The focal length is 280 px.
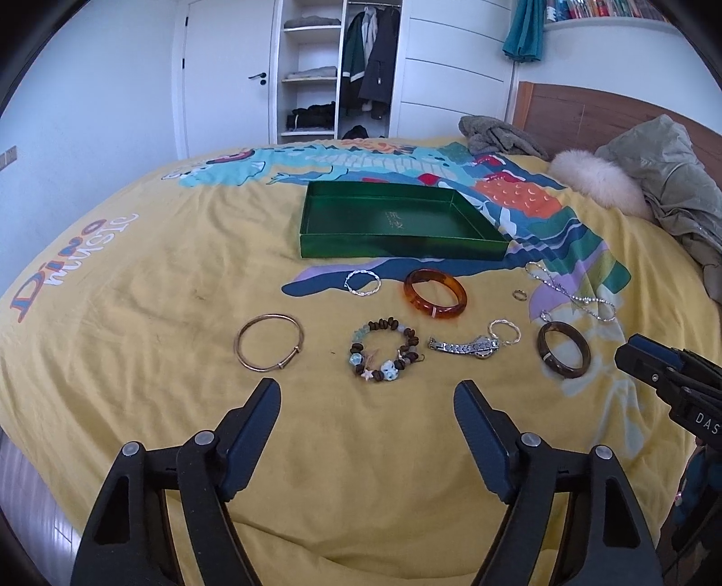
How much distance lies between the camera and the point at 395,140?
3.807 feet

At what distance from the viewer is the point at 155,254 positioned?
34.1 centimetres

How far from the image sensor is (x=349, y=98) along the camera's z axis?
1356mm

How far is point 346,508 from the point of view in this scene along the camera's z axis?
15.6 cm

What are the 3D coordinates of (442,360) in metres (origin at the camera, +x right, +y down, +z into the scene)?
(0.070, 0.050, 0.250)

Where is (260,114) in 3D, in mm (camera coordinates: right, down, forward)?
(-869, -1563, 1735)

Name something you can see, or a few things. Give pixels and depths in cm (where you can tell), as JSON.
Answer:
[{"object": "fluffy white cushion", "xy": [596, 180]}, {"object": "open wardrobe", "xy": [334, 72], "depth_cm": 126.0}, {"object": "silver watch", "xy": [467, 348], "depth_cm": 26.1}, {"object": "amber bangle", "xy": [433, 312]}, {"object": "grey-green jacket", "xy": [668, 180]}, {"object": "empty green tray", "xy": [397, 248], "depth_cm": 35.8}]

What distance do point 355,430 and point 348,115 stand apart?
192.6 centimetres

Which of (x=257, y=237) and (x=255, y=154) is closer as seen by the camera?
(x=257, y=237)

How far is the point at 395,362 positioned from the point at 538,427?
14.6 centimetres

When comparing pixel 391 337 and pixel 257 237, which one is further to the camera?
pixel 257 237

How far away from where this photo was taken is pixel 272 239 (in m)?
0.382

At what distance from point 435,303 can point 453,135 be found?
162.5 centimetres

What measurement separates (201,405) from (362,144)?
1.134 metres

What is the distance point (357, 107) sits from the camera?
144.1 cm

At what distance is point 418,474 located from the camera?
0.175 metres

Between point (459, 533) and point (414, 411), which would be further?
point (414, 411)

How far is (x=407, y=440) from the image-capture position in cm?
19.4
